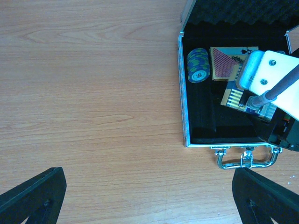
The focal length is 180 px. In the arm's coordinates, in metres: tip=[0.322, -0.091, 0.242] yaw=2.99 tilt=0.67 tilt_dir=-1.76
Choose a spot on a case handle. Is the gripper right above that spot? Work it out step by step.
Case handle: at (243, 158)
Where the gripper would land: (144, 163)
Offset right in the picture ≈ 0.168 m
Offset up in the picture ≈ 0.008 m
Picture right, in the arm's axes = (cos(yaw), sin(yaw)) = (cos(2.99), sin(2.99)) = (-0.989, 0.151)
Picture up, in the arm's axes = (-sin(yaw), cos(yaw)) = (-0.151, -0.989)
Move = offset right × picture right + offset up × picture up = 0.168 × (-0.989, 0.151) + 0.008 × (-0.151, -0.989) = (-0.167, 0.017) m
New position = tip + move = (0.322, -0.091) + (-0.167, 0.017) = (0.155, -0.074) m
Length of the move = √((-0.167)² + 0.017²) = 0.168 m
Lined up (within 0.02 m)? 0.168 ≥ 0.02, so no
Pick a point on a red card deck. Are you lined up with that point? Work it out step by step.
Red card deck: at (227, 63)
Where the gripper would land: (144, 163)
Offset right in the picture ≈ 0.151 m
Offset up in the picture ≈ 0.178 m
Picture right, in the arm's axes = (cos(yaw), sin(yaw)) = (cos(2.99), sin(2.99)) = (-0.989, 0.151)
Picture up, in the arm's axes = (-sin(yaw), cos(yaw)) = (-0.151, -0.989)
Move = offset right × picture right + offset up × picture up = 0.151 × (-0.989, 0.151) + 0.178 × (-0.151, -0.989) = (-0.176, -0.153) m
New position = tip + move = (0.322, -0.091) + (-0.176, -0.153) = (0.146, -0.244) m
Length of the move = √((-0.176)² + (-0.153)²) = 0.233 m
Lined up (within 0.02 m)? 0.233 ≥ 0.02, so no
